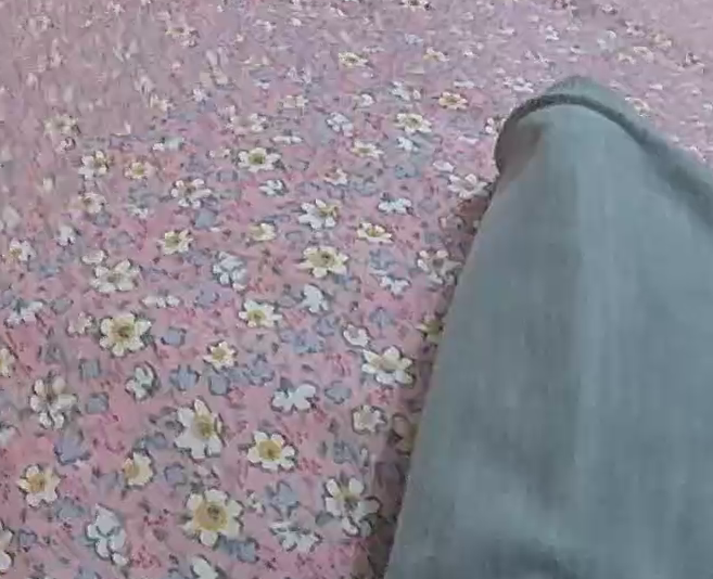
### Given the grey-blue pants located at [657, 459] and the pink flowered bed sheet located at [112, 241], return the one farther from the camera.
pink flowered bed sheet

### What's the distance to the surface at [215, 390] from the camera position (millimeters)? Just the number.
145

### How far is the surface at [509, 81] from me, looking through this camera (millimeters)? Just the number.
245

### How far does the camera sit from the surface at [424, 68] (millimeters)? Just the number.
243

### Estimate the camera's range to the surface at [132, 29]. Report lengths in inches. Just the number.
9.8

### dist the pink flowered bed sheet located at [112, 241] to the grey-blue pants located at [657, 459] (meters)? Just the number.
0.143

